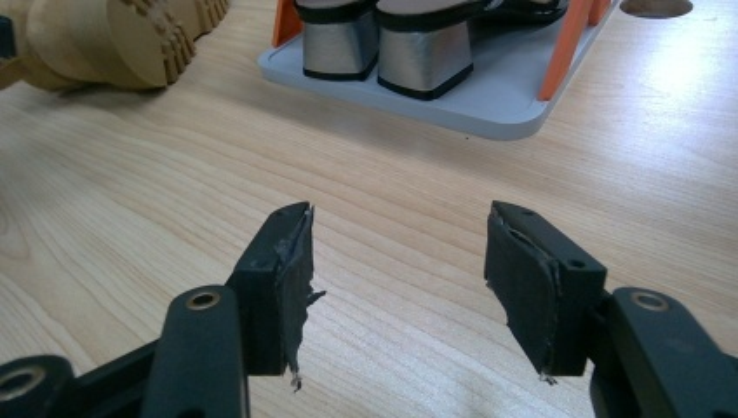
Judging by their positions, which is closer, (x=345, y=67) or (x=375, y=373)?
(x=375, y=373)

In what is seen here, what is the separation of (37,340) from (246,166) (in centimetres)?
13.7

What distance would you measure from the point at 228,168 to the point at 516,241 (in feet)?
0.69

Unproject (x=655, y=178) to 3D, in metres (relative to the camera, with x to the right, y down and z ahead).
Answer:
(0.144, -0.015, 0.189)

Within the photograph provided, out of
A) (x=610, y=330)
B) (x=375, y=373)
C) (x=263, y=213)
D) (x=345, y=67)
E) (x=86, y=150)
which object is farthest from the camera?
(x=86, y=150)

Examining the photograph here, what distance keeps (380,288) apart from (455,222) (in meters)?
0.05

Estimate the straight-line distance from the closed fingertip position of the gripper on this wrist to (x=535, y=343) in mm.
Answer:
48

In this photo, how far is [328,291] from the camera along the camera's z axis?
174 mm

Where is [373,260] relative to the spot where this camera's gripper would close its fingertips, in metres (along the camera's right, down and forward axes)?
(-0.006, 0.018, 0.069)

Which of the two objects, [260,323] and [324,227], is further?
[324,227]

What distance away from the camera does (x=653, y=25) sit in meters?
0.29

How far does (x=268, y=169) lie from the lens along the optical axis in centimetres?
24.1

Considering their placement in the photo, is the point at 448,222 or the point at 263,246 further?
the point at 448,222

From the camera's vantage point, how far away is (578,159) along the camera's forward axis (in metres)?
0.21

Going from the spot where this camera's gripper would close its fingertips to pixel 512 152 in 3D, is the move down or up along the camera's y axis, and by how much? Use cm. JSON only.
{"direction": "up", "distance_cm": 3.9}

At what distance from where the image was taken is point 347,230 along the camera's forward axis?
0.20 m

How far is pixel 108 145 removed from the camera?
291mm

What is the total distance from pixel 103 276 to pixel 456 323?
0.18 m

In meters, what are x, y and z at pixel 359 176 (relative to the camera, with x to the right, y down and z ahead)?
(-0.005, -0.018, 0.223)

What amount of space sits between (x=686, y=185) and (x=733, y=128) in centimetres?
5.7

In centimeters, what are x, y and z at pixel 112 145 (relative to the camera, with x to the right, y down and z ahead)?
(-19.8, -4.9, 29.1)

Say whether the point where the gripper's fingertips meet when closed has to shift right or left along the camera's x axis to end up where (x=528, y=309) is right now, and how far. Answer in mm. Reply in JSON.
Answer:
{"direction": "right", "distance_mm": 25}

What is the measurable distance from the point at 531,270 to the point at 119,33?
348 mm

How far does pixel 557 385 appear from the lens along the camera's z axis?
5.25 inches

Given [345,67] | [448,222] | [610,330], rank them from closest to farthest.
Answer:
[610,330], [448,222], [345,67]

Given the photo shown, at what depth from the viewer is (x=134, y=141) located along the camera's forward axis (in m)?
0.29

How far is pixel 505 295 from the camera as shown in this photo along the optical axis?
0.296ft
